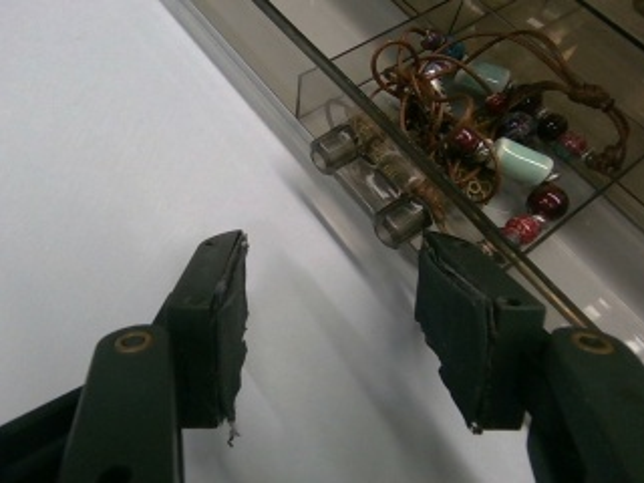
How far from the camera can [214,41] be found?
5.85 inches

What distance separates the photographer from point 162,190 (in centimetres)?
12.2

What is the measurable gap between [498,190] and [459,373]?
58 millimetres

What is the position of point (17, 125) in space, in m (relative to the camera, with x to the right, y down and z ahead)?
(-0.092, -0.035, 0.126)

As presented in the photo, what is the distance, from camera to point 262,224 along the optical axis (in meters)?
0.121

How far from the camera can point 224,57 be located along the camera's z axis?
0.146 metres

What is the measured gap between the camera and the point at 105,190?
0.395 feet

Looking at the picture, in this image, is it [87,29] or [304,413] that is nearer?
[304,413]

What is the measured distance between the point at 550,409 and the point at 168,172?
0.353 feet

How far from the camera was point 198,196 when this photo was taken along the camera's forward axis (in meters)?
0.123

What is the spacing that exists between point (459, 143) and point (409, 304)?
4.3 cm

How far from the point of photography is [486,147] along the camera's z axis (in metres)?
0.112

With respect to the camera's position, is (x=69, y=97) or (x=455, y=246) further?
(x=69, y=97)

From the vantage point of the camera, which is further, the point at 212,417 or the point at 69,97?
the point at 69,97

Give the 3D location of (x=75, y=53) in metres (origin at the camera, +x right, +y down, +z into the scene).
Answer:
(-0.082, -0.063, 0.141)

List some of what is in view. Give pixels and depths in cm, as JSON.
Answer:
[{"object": "pulled-out bottom drawer", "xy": [594, 258], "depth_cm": 12.8}]

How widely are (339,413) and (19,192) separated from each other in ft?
0.345

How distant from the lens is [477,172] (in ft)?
0.377
